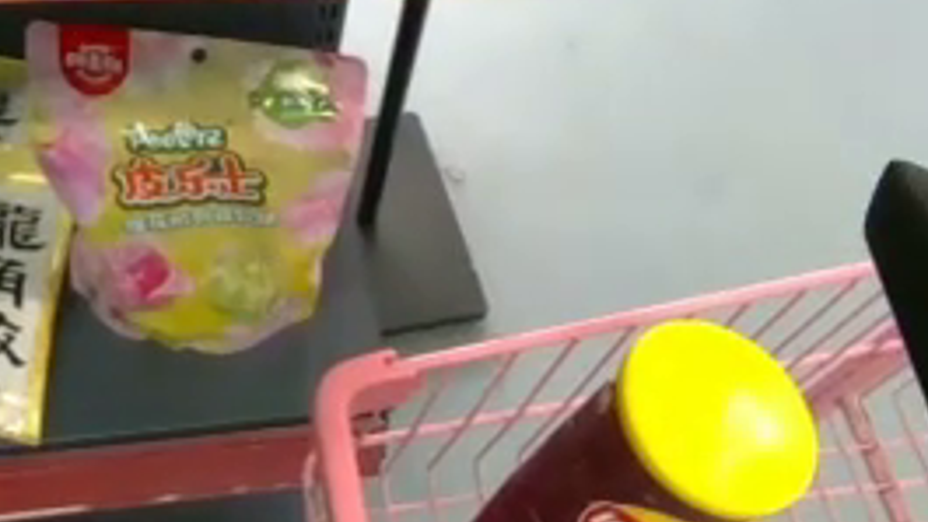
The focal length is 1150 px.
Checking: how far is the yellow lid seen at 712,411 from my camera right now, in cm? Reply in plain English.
The estimated depth of the yellow lid seen at 712,411 from the camera is 37.0 centimetres.
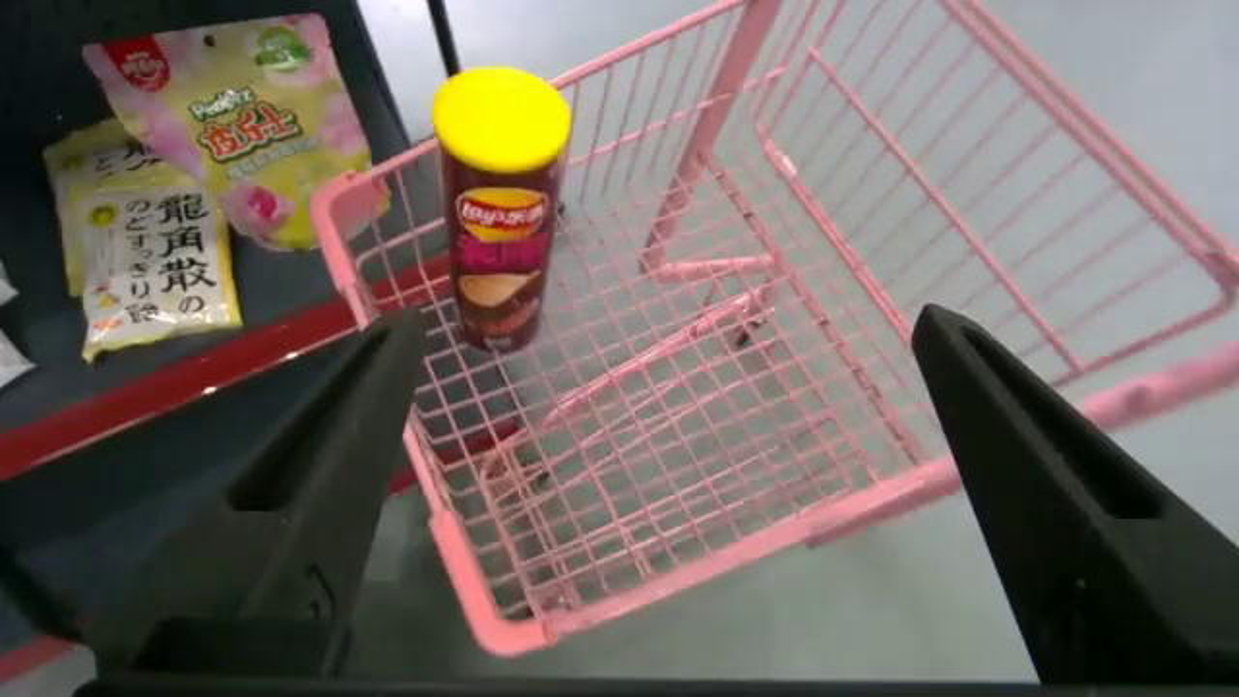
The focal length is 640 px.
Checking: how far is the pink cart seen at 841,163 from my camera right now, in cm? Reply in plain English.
The estimated depth of the pink cart seen at 841,163 from the camera is 132.3 centimetres.
